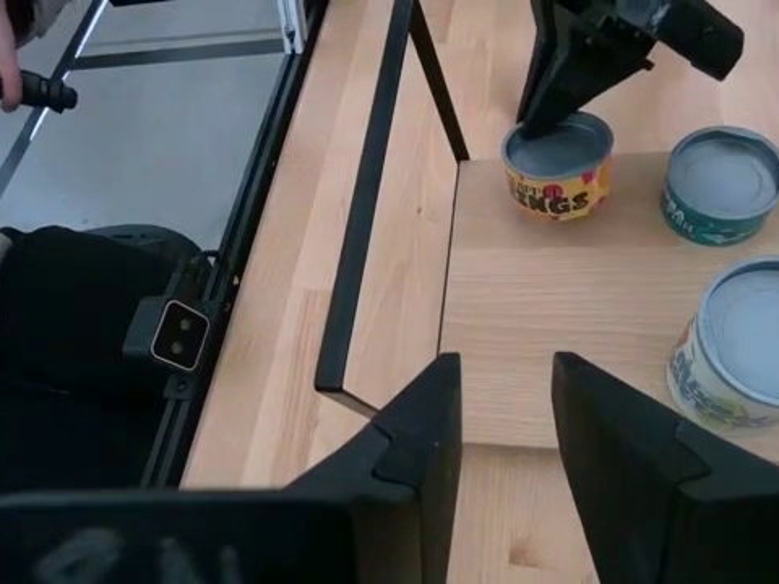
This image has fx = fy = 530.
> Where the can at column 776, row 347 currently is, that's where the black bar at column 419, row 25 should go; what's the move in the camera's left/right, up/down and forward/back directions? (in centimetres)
Right by 15.0 cm, down by 16.4 cm and back by 6.4 cm.
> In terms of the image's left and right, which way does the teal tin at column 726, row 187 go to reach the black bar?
Left.
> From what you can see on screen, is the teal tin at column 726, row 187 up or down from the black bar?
Down.
